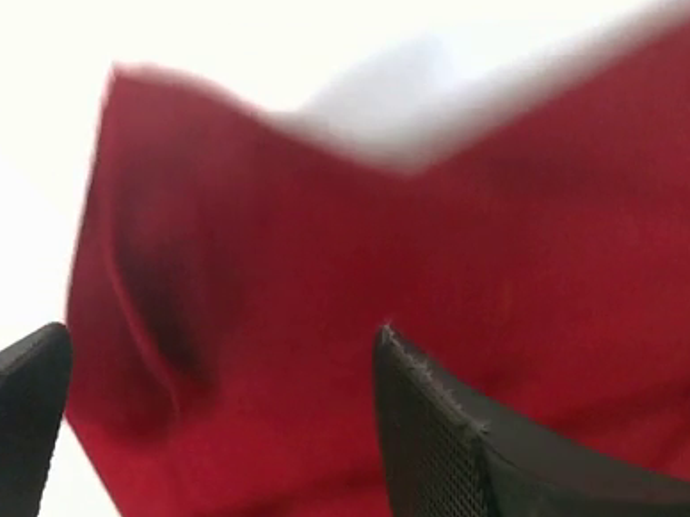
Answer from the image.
Still short of the red cloth at (601, 263) after the jaws advance 2 cm straight ahead? Yes or no? yes
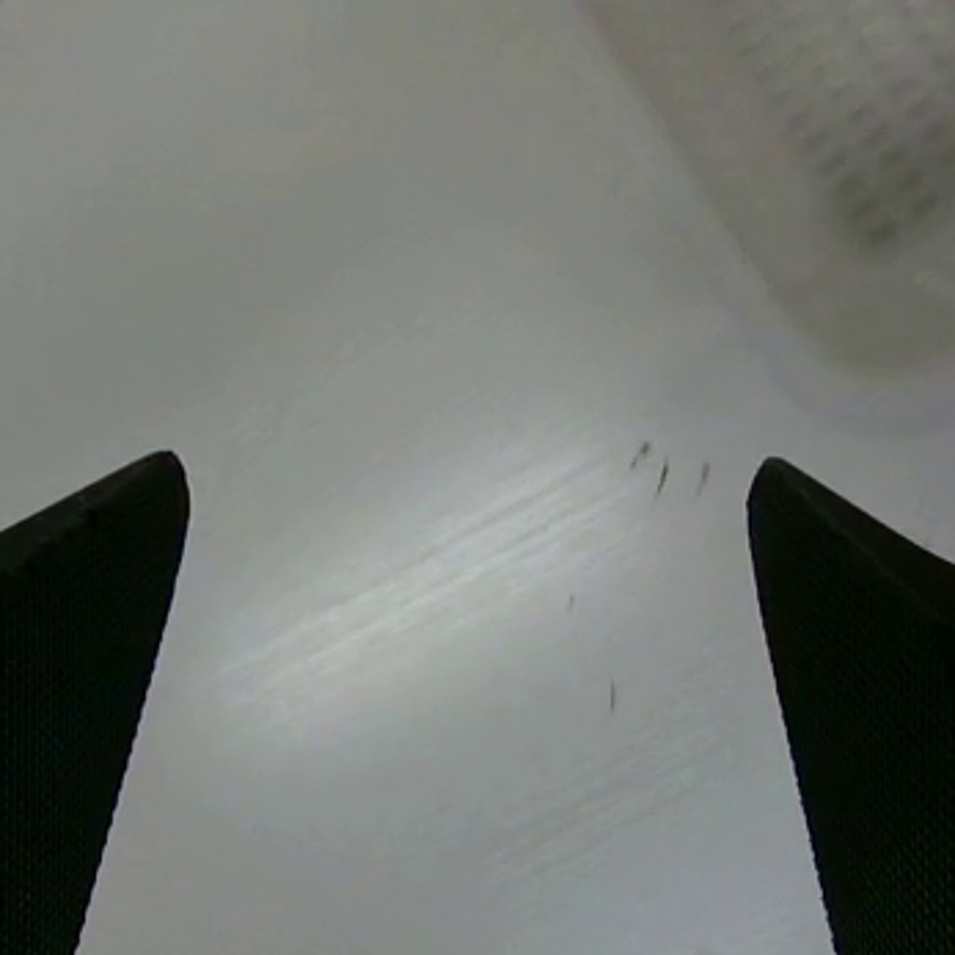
Still short of the white basket at (937, 147) after the jaws advance 30 cm straight ahead? Yes or no? no
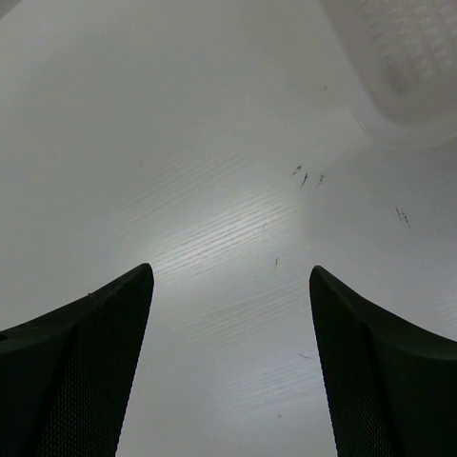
Still short of the white basket at (440, 69) after the jaws advance 50 cm straight ahead? Yes or no? no
